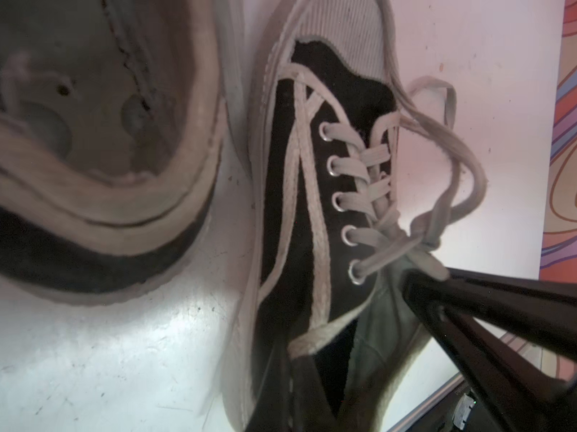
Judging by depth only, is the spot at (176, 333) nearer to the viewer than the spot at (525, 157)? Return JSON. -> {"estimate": true}
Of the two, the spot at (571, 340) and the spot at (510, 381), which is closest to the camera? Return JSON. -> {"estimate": "spot at (571, 340)"}
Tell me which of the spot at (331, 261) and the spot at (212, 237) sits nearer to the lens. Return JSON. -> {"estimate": "spot at (331, 261)"}
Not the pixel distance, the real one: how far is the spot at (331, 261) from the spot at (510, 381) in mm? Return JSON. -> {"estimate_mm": 83}
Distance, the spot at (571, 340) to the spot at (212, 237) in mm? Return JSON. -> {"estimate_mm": 145}
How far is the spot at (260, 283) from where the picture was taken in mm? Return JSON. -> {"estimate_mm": 112}
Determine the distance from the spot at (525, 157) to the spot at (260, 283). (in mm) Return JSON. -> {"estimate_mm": 427}
